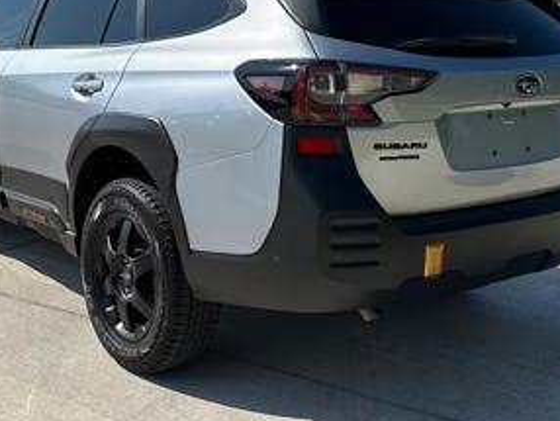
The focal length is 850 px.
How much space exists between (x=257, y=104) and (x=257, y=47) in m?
0.22

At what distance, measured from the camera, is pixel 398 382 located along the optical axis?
3.69m

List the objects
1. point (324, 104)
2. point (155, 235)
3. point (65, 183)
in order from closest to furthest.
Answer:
1. point (324, 104)
2. point (155, 235)
3. point (65, 183)

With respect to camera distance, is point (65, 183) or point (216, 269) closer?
point (216, 269)

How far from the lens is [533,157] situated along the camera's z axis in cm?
333

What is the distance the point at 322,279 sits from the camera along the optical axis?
2901mm

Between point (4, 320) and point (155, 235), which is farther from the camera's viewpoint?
point (4, 320)

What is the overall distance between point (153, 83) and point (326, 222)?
39.1 inches

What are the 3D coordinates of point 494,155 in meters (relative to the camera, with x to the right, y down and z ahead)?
(0.80, -0.21, 3.18)

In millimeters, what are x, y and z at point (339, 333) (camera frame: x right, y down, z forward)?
(286, 585, 4202)

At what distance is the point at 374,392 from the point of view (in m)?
3.59

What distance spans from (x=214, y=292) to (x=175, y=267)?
21 cm

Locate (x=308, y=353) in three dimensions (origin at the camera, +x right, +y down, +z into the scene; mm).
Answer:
(127, 640, 3966)

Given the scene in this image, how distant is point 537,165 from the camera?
3344 mm

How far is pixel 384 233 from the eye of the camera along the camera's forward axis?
290 centimetres

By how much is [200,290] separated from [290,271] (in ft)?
1.48

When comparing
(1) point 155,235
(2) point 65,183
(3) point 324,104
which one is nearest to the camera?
(3) point 324,104

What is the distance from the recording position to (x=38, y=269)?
16.6 ft

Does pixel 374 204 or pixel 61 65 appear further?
pixel 61 65

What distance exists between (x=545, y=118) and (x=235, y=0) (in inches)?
51.2

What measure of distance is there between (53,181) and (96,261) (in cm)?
54

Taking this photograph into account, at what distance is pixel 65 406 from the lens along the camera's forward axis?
11.2 feet

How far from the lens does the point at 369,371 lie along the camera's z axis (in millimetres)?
3786
